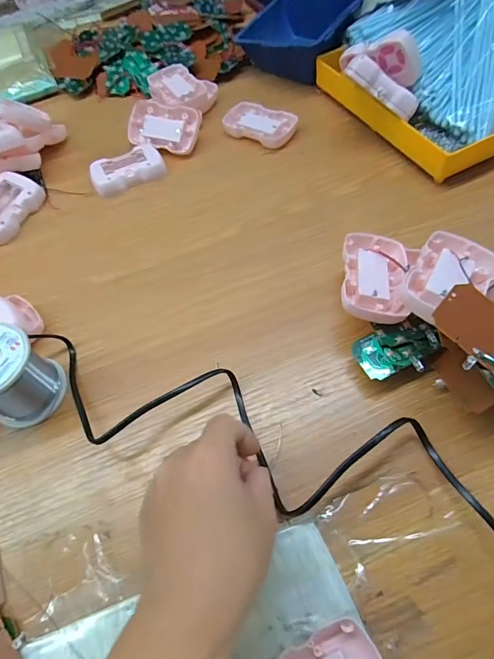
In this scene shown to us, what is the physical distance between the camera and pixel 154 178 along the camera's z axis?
47.2cm

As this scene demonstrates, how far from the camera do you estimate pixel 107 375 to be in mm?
347

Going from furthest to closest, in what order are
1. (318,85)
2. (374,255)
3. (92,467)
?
(318,85)
(374,255)
(92,467)

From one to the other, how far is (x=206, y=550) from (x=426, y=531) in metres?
0.17

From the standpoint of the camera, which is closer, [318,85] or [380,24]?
[380,24]

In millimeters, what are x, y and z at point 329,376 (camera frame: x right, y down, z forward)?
(68, 38, 327)

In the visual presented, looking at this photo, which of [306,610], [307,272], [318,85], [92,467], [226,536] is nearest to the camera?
[226,536]

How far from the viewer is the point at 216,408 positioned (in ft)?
1.06

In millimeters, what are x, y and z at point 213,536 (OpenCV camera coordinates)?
(-15, 96, 186)

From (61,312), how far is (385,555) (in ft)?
1.10

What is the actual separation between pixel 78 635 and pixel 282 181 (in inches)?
17.45

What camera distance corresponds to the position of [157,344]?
36.2cm

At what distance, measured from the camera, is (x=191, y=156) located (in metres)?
0.49

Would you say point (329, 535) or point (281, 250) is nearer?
point (329, 535)

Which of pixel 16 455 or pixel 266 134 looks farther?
pixel 266 134

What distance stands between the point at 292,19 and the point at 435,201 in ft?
1.23

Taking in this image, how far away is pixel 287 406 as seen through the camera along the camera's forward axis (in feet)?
1.04

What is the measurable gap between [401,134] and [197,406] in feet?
1.19

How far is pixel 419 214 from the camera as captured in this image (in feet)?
1.35

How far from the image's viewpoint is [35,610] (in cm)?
25.9

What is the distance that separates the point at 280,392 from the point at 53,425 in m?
0.19

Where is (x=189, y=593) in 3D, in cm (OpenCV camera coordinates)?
(-2.5, 11.3, 17.1)

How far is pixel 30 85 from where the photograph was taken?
22.68 inches
